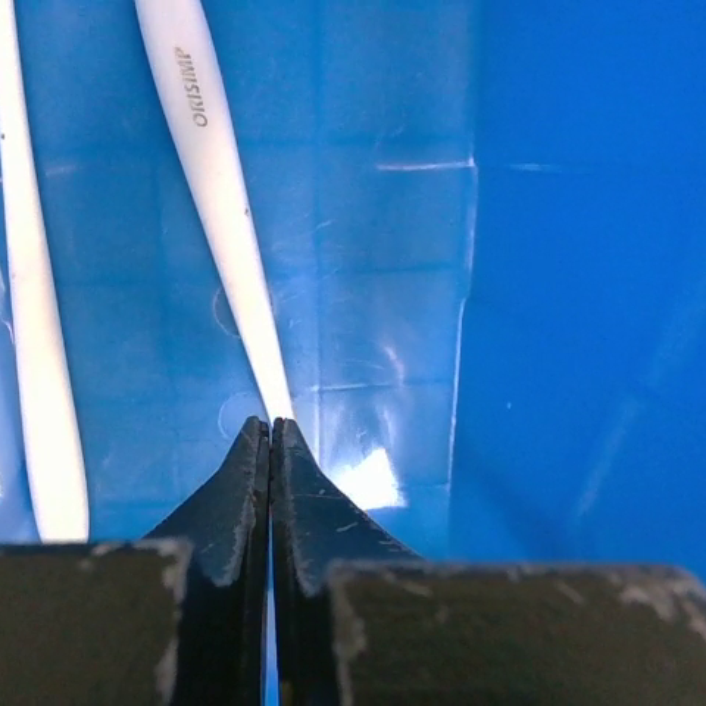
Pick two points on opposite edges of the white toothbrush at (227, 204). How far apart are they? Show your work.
Physical size ≈ 1.3 cm
Opposite edges: (198, 213), (248, 199)
Apparent size = √((248 − 198)² + (213 − 199)²) = 52 px
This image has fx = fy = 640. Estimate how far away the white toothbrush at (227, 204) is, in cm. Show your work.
Depth = focal length × physical size ÷ apparent size = 640 × 1.3 ÷ 52 = 16.0 cm
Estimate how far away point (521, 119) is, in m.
0.150
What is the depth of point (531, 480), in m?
0.159
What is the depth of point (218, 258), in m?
0.164
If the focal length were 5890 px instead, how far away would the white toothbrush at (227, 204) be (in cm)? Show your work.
Depth = focal length × physical size ÷ apparent size = 5890 × 1.3 ÷ 52 = 147.2 cm
